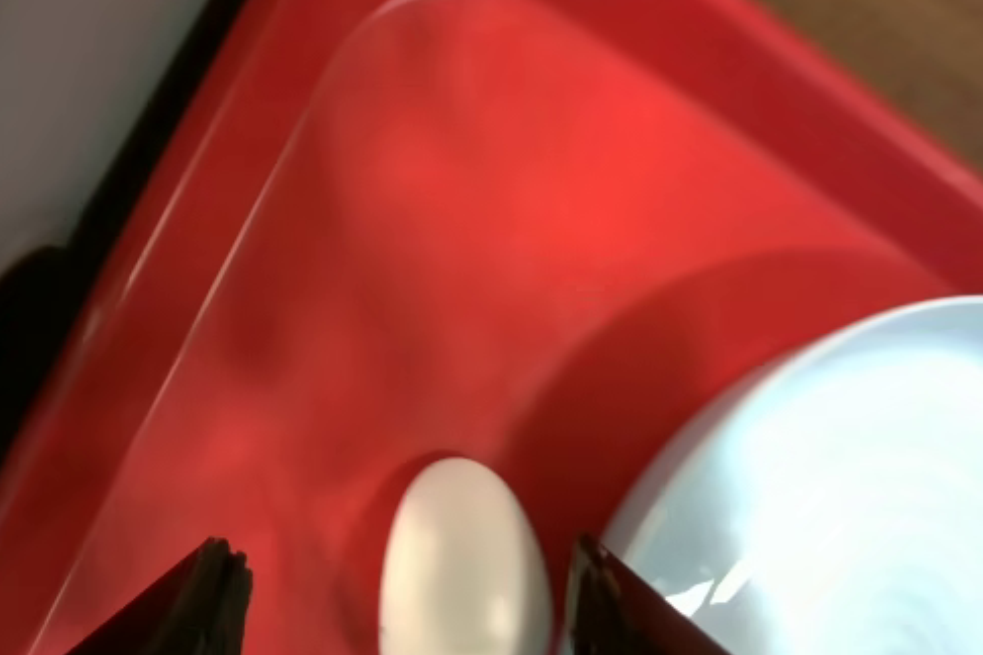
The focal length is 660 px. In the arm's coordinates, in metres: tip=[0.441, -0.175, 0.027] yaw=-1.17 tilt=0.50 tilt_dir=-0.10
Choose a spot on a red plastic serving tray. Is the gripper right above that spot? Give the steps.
Red plastic serving tray: at (571, 197)
Where the gripper would land: (358, 512)
Error right in the picture ≈ 0.044 m
Error up in the picture ≈ 0.064 m
Picture right, in the arm's axes = (cos(yaw), sin(yaw)) = (cos(-1.17), sin(-1.17)) = (0.390, -0.921)
Picture up, in the arm's axes = (-sin(yaw), cos(yaw)) = (0.921, 0.390)
Move = error right * picture right + error up * picture up = 0.044 * (0.390, -0.921) + 0.064 * (0.921, 0.390) = (0.076, -0.016) m
Goal = tip + move = (0.441, -0.175) + (0.076, -0.016) = (0.517, -0.191) m
Length of the move = sqrt(0.076^2 + (-0.016)^2) = 0.078 m
Lined up (within 0.02 m)? 0.078 >= 0.02, so no
